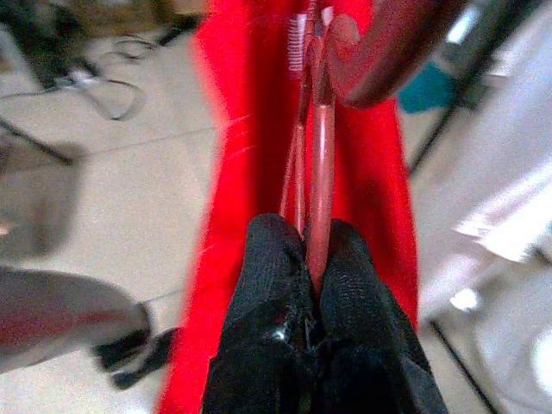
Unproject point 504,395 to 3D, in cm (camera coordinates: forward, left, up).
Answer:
(56.5, -37.1, -31.1)

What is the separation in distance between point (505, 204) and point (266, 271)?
413 millimetres

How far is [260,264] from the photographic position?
69mm

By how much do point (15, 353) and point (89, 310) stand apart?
0.10 meters

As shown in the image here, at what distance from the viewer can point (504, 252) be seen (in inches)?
15.48

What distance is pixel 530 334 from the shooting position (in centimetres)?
51.4

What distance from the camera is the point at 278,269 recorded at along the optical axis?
67 millimetres

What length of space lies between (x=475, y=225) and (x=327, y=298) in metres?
0.42

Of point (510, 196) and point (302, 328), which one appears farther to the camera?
point (510, 196)

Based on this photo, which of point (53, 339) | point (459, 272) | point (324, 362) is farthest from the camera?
point (459, 272)

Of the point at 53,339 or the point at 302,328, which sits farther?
the point at 53,339

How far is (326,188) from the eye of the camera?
7.1 centimetres

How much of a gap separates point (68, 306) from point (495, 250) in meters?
0.48

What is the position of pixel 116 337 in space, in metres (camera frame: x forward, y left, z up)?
(0.481, 0.220, -0.186)

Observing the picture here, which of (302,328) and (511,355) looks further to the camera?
(511,355)

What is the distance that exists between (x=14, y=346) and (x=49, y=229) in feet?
2.40

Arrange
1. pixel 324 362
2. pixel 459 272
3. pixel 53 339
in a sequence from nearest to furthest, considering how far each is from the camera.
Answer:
pixel 324 362 → pixel 53 339 → pixel 459 272

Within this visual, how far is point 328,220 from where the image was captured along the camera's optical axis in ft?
0.23

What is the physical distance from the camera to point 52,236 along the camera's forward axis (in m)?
0.93

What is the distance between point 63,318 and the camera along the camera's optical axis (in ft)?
1.23

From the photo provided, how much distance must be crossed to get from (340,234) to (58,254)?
1012 mm

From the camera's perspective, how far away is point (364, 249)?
0.253 feet

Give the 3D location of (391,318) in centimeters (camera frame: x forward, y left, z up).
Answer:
(6.2, -2.1, -2.0)
